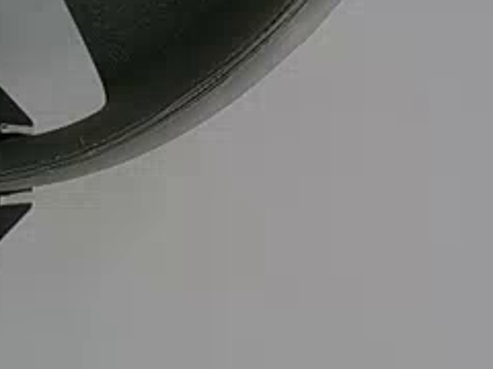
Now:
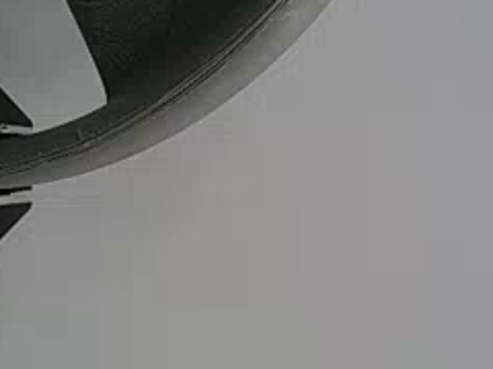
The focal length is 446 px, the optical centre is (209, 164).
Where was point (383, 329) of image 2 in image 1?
[362, 347]
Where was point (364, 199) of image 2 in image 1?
[359, 222]
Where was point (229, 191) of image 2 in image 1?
[227, 201]
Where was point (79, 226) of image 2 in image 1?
[72, 222]
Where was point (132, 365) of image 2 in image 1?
[113, 364]
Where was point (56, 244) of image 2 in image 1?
[47, 238]
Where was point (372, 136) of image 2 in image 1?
[374, 161]
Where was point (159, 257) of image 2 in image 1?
[151, 260]
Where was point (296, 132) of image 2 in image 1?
[301, 150]
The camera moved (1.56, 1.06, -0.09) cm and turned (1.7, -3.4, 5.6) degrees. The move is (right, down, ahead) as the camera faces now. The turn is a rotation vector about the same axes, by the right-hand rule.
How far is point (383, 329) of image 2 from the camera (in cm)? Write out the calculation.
Match in image 1: (362, 347)
Lens distortion: small
Without the rotation = (362, 347) rotated by (-1.7, 3.4, -5.6) degrees = (413, 349)
Disparity in x = 413 - 383 = 30 px
Pixels from centre = 413 - 209 = 204 px
Depth = (focal length * move right - pixels from centre * move ahead) / disparity = (446 * 1.56 - 204 * (-0.09)) / 30 = (695.76 - (-18.36)) / 30 = 714.12 / 30 = 23.8 cm
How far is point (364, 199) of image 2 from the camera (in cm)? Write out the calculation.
Match in image 1: (359, 222)
Lens distortion: small
Without the rotation = (359, 222) rotated by (-1.7, 3.4, -5.6) degrees = (395, 220)
Disparity in x = 395 - 364 = 31 px
Pixels from centre = 395 - 209 = 186 px
Depth = (focal length * move right - pixels from centre * move ahead) / disparity = (446 * 1.56 - 186 * (-0.09)) / 31 = (695.76 - (-16.74)) / 31 = 712.5 / 31 = 23.0 cm
